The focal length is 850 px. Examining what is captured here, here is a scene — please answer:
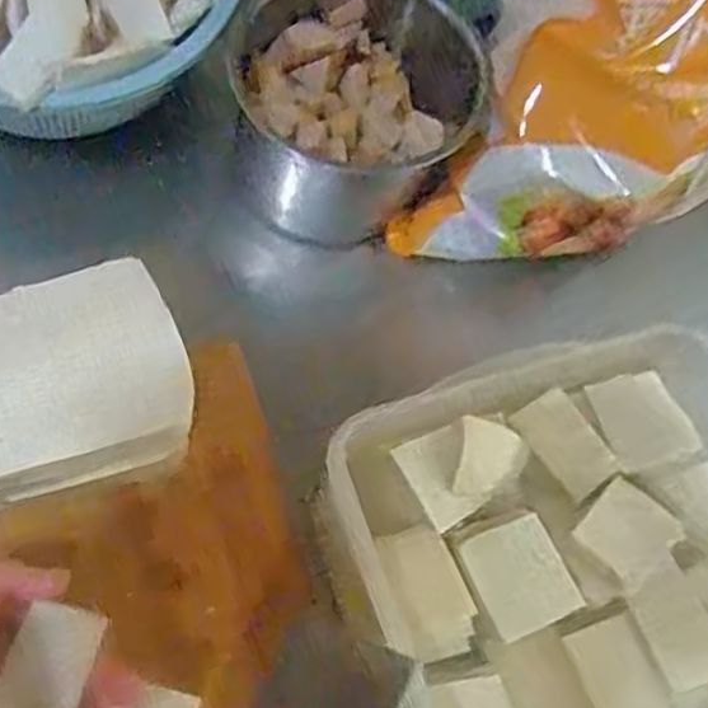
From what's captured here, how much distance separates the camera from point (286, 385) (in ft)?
1.80

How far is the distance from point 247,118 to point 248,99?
0.01m

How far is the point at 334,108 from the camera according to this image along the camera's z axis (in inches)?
19.31

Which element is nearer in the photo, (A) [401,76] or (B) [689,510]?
(B) [689,510]

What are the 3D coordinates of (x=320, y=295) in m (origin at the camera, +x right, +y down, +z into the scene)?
(-0.024, -0.036, 0.526)

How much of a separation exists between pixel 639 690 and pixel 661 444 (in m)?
0.11

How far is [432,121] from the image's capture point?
51.0cm

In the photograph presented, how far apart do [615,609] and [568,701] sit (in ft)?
0.14

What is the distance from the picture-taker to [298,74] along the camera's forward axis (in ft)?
1.59

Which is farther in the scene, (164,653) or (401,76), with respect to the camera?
(401,76)

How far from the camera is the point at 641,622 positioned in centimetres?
39.2

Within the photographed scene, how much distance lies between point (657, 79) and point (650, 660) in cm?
25.3

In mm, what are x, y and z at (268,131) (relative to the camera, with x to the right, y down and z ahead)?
(-50, -124, 474)

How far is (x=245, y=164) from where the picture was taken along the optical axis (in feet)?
1.56

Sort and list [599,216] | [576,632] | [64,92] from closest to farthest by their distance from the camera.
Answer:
1. [576,632]
2. [64,92]
3. [599,216]

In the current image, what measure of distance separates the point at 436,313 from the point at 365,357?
50 millimetres

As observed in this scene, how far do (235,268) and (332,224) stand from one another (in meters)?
0.06

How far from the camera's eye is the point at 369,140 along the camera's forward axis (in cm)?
50.2

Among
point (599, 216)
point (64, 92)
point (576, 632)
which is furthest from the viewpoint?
point (599, 216)

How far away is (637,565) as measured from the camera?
0.40 m

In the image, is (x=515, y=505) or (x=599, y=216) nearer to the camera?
(x=515, y=505)

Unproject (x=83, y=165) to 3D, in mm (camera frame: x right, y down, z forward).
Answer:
(-151, -105, 453)

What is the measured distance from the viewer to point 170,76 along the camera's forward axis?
0.45 meters
